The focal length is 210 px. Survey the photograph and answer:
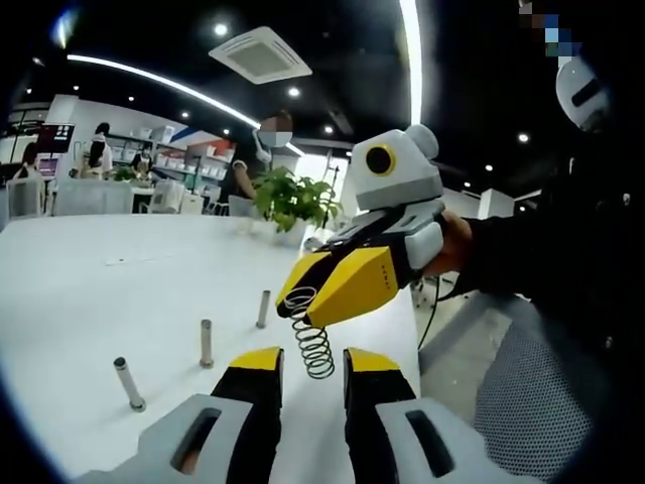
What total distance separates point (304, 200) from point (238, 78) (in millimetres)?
3474

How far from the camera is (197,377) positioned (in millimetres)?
161

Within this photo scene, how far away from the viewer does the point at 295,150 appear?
5272mm

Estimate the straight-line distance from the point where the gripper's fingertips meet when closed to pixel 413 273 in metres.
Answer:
0.069

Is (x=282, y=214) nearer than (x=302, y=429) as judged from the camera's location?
No

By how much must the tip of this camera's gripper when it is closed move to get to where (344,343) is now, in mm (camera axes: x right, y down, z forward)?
(34, 84, 188)

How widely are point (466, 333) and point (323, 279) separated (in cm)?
29.1

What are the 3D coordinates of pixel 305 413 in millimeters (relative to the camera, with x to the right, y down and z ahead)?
(-13, 157, 161)

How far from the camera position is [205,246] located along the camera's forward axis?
59.7cm

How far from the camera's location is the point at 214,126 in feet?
12.243

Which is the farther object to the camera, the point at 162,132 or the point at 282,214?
the point at 162,132

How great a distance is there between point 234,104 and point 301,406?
15.584 feet

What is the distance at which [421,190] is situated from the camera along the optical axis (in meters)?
0.152

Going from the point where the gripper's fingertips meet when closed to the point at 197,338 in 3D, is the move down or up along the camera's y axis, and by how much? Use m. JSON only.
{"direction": "down", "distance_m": 0.052}

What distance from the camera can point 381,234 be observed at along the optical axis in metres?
0.125

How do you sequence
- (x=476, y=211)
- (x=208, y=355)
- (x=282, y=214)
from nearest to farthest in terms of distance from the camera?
(x=208, y=355) → (x=282, y=214) → (x=476, y=211)

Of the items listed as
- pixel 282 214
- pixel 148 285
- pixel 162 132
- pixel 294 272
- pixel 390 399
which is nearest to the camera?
pixel 390 399

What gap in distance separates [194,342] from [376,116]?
410.3 centimetres

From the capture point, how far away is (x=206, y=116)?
3.482 meters

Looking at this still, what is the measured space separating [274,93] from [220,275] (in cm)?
393.1

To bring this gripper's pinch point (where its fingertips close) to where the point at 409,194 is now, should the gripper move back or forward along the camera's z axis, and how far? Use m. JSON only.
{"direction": "forward", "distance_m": 0.044}

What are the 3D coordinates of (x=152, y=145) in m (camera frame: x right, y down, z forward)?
(-3.302, -2.067, 2.873)

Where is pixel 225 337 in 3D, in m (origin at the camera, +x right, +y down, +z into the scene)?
(-0.123, 0.114, 0.243)

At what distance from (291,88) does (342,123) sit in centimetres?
132.6

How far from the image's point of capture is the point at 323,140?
15.368 ft

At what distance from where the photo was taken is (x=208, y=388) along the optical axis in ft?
0.505

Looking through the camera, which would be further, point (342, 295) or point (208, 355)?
point (208, 355)
